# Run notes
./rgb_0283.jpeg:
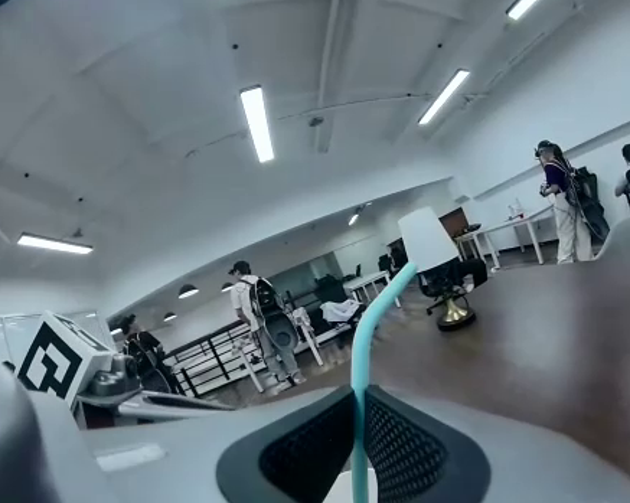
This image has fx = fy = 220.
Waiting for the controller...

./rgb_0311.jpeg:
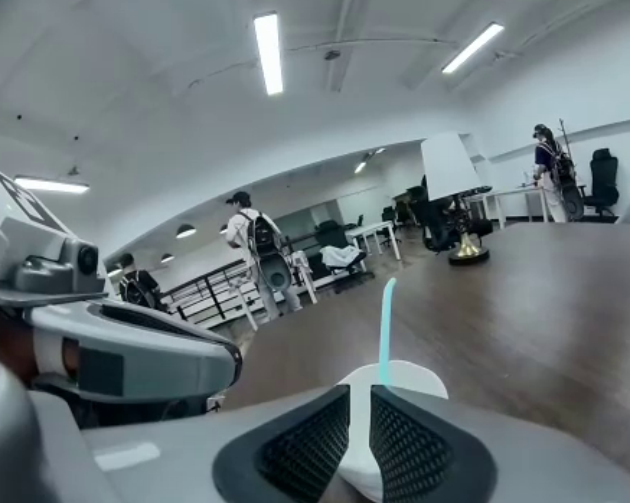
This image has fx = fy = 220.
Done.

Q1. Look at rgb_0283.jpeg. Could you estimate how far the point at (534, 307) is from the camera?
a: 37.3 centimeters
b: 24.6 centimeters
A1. a

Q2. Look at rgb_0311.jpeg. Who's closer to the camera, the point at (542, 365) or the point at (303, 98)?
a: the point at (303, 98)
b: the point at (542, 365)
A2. b

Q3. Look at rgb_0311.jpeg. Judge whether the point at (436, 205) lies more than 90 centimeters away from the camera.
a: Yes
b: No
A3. a

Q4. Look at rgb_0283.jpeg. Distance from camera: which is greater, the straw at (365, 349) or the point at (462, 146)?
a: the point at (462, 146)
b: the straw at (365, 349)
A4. a

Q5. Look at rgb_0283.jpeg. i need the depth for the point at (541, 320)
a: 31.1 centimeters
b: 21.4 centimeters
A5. a

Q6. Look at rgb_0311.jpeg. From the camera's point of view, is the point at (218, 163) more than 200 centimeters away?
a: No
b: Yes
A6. b

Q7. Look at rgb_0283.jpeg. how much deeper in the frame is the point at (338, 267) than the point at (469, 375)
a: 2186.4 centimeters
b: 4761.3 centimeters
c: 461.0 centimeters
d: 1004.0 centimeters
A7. c

